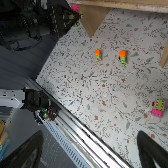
Which way and how far, horizontally and vertically, to line the fingers up with the pink-and-green vehicle at (74,8)?
(1) right: 2 inches, then down: 6 inches
(2) left: 2 inches, then up: 6 inches
(3) right: 2 inches, then up: 6 inches
(4) left: 2 inches, then down: 6 inches
2
How much further along its pointing direction must the tool tip go to reach the level of the pink-and-green truck at (157,108)?
(1) 6 inches
(2) 3 inches
1
In which lateral direction, left or right, does the pink-and-green truck at (157,108) sit relative to the gripper?
(1) right
(2) left
1
From this vantage point, how far off is the pink-and-green vehicle at (74,8)?
(1) 6 inches
(2) 11 inches
(3) 3 inches
2
